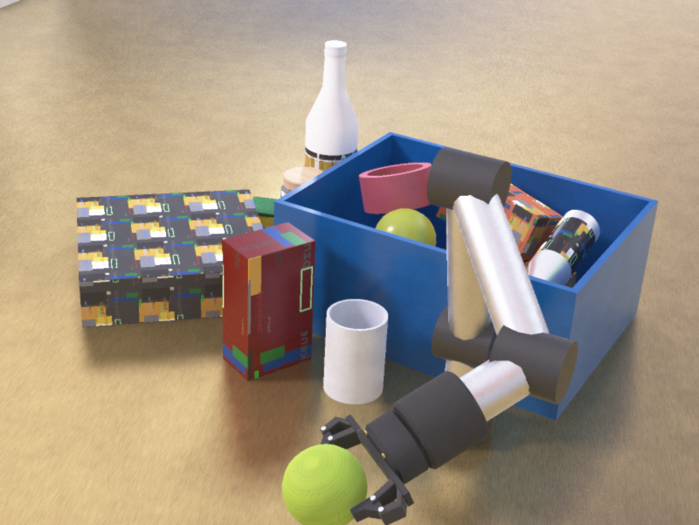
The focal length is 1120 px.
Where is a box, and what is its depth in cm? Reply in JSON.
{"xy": [267, 299], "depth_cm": 131.0}
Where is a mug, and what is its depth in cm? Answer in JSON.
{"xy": [355, 351], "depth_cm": 128.0}
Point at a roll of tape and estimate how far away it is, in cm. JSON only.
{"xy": [395, 187], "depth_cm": 144.5}
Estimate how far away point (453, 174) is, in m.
1.065
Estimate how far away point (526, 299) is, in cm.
101.6
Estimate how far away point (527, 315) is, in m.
1.008
